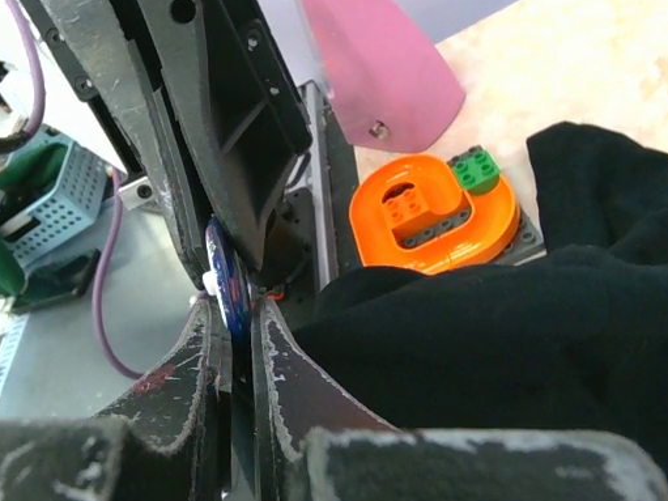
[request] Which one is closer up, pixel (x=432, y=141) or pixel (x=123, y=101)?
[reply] Pixel (x=123, y=101).
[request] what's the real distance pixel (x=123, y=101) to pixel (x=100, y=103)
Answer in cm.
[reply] Somewhere around 5.4cm.
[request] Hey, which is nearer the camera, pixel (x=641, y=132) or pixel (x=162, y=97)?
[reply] Looks like pixel (x=162, y=97).
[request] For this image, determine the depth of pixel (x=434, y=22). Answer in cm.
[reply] About 70.6cm from the camera.
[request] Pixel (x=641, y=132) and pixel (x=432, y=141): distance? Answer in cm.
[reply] Somewhere around 17.4cm.
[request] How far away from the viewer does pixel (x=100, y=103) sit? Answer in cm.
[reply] Its depth is about 20.0cm.
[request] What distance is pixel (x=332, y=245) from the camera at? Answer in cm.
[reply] About 54.8cm.
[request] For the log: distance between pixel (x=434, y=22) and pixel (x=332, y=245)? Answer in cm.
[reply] Roughly 34.1cm.
